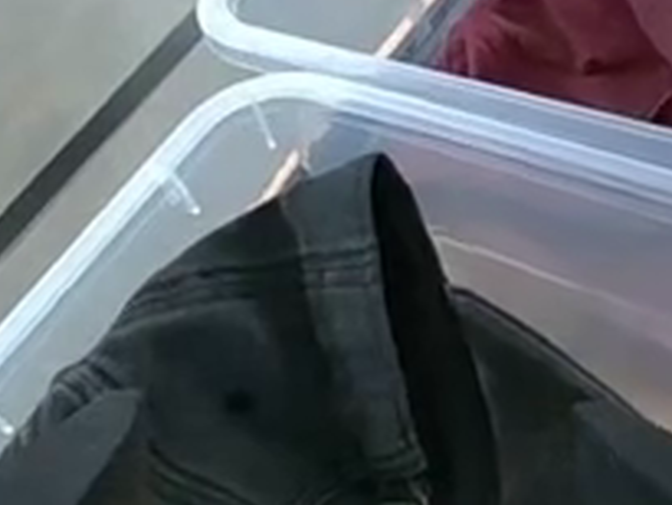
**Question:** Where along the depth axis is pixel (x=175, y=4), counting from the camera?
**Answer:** 219 cm.

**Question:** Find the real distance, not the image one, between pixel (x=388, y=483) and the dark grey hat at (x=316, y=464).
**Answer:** 3 cm.

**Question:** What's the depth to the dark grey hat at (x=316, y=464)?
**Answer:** 33 cm.

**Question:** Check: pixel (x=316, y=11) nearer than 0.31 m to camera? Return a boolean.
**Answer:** False

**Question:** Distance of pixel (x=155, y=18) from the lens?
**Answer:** 218 cm.

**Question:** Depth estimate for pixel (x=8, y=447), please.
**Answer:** 28 cm.

